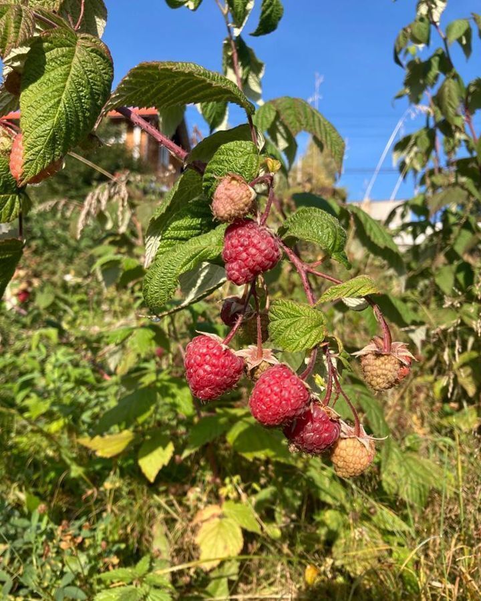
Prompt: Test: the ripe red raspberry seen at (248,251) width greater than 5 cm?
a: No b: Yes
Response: a

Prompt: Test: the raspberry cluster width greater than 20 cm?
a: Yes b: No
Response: b

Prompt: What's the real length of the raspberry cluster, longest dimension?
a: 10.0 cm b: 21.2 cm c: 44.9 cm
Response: a

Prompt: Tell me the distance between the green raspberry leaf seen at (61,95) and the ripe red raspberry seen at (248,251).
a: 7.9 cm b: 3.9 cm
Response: a

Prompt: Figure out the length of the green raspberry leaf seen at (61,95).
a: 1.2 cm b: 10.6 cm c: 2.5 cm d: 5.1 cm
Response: d

